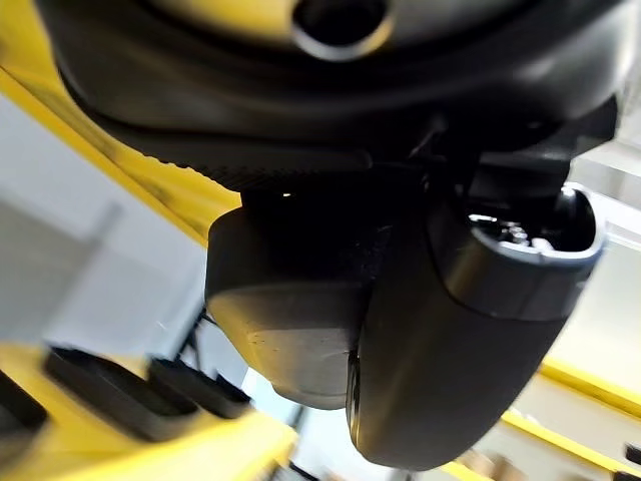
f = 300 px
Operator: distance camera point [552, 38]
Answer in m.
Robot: 0.042 meters
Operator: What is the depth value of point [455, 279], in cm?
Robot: 5.6 centimeters
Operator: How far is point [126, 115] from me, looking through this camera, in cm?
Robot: 5.5 centimeters
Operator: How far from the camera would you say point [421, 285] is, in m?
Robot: 0.063 meters
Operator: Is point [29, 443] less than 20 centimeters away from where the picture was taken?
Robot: Nope
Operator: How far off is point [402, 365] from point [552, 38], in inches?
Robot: 2.7 inches
